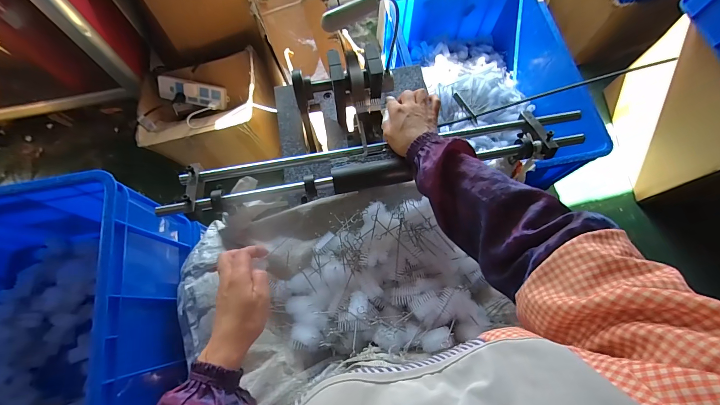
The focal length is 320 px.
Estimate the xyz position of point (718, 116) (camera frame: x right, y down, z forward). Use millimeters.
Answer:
(992, -239, 888)

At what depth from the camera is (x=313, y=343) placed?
1.407 ft

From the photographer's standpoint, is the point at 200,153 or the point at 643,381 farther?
the point at 200,153

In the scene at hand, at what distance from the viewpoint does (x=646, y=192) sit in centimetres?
120.0

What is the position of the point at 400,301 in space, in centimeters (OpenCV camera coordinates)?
(5.8, 14.5, 46.8)

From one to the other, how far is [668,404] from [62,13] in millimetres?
1383

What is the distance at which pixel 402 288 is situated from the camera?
46.9 cm

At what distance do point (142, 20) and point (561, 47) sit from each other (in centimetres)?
140.5

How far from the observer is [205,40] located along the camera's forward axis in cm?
112.0

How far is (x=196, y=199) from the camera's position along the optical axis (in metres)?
0.478

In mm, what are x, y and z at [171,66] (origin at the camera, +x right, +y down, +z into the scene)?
(-796, -577, 1358)

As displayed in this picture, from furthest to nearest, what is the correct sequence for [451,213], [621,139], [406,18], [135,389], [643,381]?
[621,139] → [406,18] → [135,389] → [451,213] → [643,381]

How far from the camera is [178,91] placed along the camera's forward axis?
116.3cm

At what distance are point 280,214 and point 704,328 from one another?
505 mm

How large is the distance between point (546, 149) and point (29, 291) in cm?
98.5

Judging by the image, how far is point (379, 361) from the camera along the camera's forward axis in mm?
398

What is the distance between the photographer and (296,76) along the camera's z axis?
0.523 m

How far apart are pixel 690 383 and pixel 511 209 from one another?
8.31 inches

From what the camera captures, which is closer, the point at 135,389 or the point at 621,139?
the point at 135,389

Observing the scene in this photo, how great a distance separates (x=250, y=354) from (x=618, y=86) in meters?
1.537

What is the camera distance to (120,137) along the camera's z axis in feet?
4.528

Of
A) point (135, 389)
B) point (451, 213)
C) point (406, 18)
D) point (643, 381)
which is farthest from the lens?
point (406, 18)

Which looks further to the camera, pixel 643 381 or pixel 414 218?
pixel 414 218
